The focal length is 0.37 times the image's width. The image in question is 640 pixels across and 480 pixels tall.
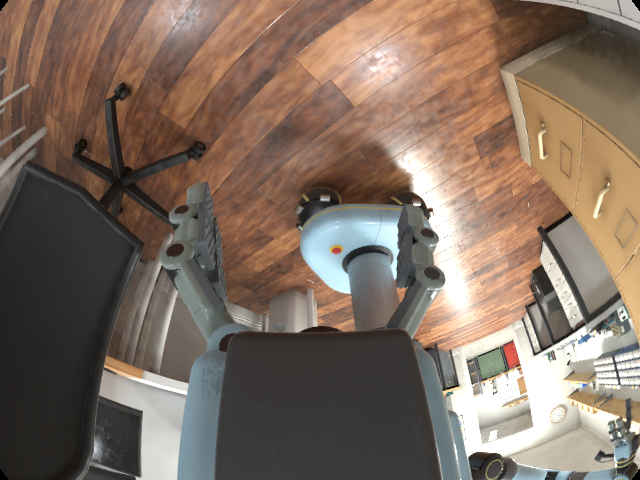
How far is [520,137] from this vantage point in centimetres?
68.5

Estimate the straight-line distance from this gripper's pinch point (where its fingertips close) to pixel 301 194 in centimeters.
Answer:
82.4

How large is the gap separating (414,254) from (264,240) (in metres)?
1.090

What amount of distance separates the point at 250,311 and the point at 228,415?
1.902 meters

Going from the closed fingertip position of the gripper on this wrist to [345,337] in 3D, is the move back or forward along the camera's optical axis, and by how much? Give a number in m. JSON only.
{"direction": "back", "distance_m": 0.109}

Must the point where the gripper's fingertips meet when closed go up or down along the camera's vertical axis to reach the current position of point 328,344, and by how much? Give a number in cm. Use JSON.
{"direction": "down", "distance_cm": 3.3}

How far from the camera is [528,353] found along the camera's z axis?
264.0cm

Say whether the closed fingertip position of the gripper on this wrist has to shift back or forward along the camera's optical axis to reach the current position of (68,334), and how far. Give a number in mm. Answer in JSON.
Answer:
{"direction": "forward", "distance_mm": 131}

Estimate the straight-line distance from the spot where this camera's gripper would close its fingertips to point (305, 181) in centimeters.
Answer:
78.6

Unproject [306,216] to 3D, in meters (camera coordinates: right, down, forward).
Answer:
(-0.047, -0.082, 0.828)

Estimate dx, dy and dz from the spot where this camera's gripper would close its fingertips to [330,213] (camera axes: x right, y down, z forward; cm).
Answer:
(4.0, -6.6, 59.9)

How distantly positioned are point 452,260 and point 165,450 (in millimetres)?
2105

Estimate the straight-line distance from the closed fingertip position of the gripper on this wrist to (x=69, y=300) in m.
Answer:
0.601

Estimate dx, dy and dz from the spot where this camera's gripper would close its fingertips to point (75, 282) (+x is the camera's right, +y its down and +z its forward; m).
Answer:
(-0.554, 0.115, 0.184)

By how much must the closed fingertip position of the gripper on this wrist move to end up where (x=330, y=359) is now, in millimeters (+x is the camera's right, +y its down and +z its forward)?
(9, 35, -112)

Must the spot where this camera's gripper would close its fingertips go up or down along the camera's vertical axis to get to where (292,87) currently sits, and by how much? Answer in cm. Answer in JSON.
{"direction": "up", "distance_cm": 45.2}

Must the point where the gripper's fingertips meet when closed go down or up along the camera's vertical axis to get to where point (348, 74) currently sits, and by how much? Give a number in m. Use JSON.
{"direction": "up", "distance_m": 0.486}

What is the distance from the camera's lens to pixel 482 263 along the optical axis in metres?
1.434

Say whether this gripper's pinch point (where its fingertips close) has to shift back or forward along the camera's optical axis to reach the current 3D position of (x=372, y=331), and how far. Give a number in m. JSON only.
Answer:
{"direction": "back", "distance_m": 0.108}

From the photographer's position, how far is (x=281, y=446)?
2.2cm
